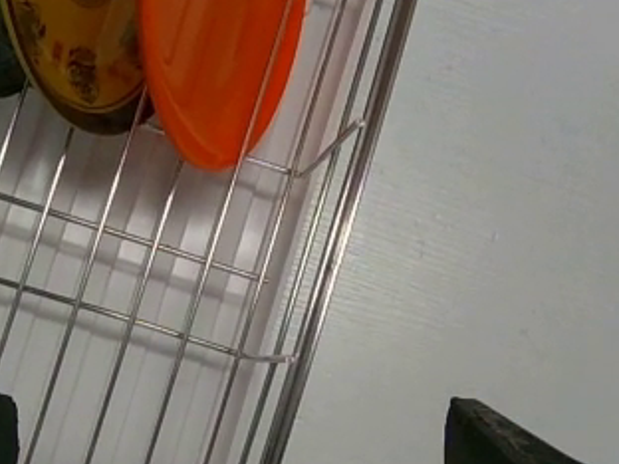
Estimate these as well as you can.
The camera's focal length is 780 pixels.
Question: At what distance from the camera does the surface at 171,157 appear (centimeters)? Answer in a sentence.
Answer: The camera is separated from the surface at 171,157 by 39.4cm.

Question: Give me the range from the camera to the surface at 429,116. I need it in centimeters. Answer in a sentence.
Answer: The depth of the surface at 429,116 is 44.0cm.

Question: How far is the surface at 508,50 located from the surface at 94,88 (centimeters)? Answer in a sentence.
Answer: A string stretched from the surface at 508,50 to the surface at 94,88 would measure 23.9cm.

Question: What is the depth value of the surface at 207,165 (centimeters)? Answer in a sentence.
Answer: The camera sees the surface at 207,165 at a depth of 32.4cm.

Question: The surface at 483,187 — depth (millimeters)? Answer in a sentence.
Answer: The range from the camera to the surface at 483,187 is 441mm.

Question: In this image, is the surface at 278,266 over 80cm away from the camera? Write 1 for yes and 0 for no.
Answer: 0

